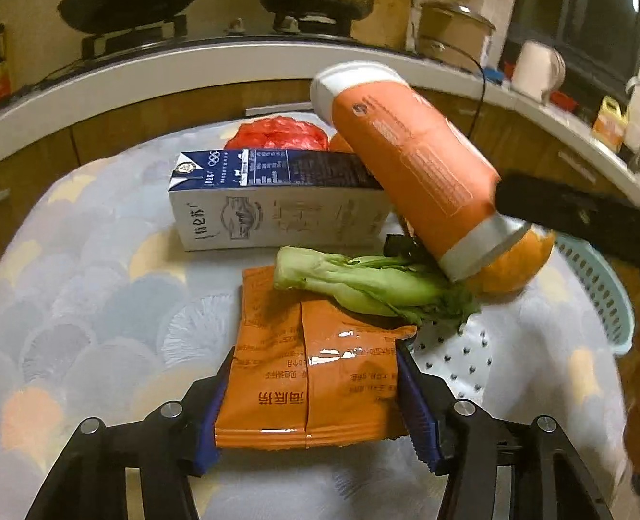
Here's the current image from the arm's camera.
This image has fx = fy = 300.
depth from camera for pixel (255, 303)
Use a full sentence.
Answer: In this image, the depth of pixel (255, 303) is roughly 13.1 cm.
depth from camera for pixel (497, 139)
Use a full sentence.
Answer: In this image, the depth of pixel (497, 139) is roughly 76.4 cm.
depth from camera for pixel (111, 297)
Use a full sentence.
Answer: In this image, the depth of pixel (111, 297) is roughly 14.8 cm.
depth from camera for pixel (206, 393)
Use a full sentence.
Answer: In this image, the depth of pixel (206, 393) is roughly 8.3 cm.
depth from camera for pixel (352, 187)
Use a full sentence.
Answer: In this image, the depth of pixel (352, 187) is roughly 15.9 cm.
